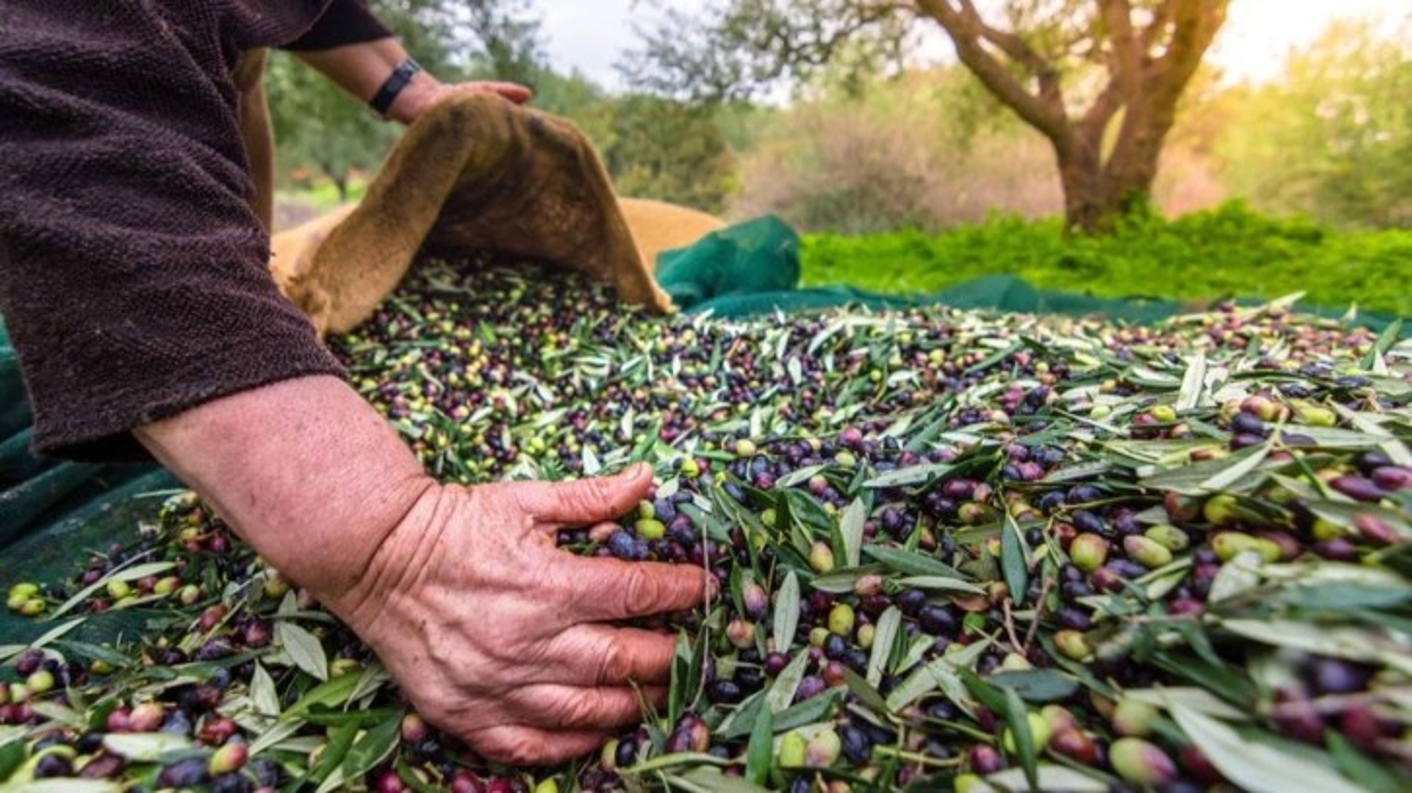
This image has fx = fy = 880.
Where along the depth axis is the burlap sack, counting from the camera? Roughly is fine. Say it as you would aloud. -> One hundred ten centimetres
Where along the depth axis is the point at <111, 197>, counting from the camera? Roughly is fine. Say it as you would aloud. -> Forty-nine centimetres
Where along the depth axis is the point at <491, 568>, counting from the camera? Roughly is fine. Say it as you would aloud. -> Fifty centimetres
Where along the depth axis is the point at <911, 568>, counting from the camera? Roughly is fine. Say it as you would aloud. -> Fifty-one centimetres
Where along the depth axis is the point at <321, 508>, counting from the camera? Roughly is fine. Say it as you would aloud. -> Forty-nine centimetres
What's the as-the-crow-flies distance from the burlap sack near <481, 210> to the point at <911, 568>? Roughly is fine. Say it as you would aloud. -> Seventy-nine centimetres
